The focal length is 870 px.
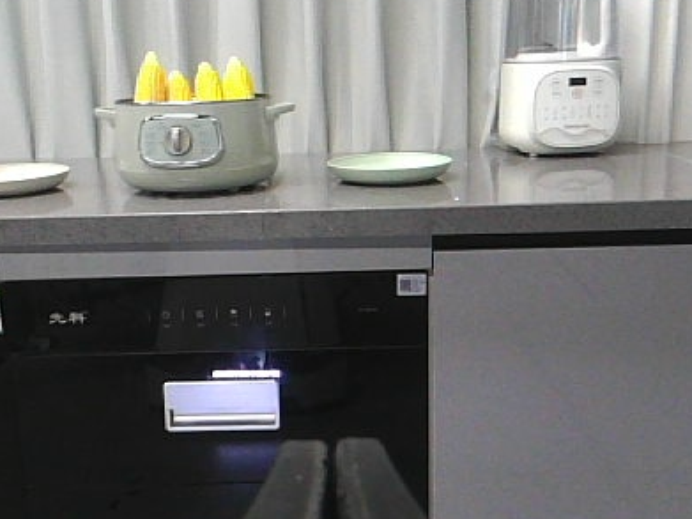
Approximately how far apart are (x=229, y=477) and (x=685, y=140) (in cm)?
112.3

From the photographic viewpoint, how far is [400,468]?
1.271 metres

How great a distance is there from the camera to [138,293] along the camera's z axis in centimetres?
120.5

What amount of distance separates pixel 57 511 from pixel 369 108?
3.093 feet

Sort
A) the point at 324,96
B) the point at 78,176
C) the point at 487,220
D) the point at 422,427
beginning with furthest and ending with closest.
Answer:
1. the point at 324,96
2. the point at 78,176
3. the point at 422,427
4. the point at 487,220

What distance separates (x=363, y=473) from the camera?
0.105 m

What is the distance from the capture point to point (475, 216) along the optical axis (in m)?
1.167

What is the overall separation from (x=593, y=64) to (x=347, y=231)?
64.0cm

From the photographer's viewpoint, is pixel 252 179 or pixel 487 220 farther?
pixel 252 179

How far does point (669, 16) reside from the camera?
1.705 meters

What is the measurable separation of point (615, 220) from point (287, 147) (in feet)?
2.639

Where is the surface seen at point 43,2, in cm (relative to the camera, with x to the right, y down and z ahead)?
(-58.3, -49.5, 171.5)

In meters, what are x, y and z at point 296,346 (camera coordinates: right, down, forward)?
(-0.069, 0.122, 1.224)

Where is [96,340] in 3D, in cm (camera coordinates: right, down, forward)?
(-34.8, 11.4, 122.2)

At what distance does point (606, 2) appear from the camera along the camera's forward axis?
61.15 inches

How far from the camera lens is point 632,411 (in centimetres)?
124.3

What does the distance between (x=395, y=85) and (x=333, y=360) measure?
74.1 cm

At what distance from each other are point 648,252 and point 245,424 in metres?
0.604

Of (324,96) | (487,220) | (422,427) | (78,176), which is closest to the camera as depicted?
(487,220)

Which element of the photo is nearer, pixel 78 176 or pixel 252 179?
pixel 252 179

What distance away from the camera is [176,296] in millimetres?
1205

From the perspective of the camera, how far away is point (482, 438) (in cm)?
125.5
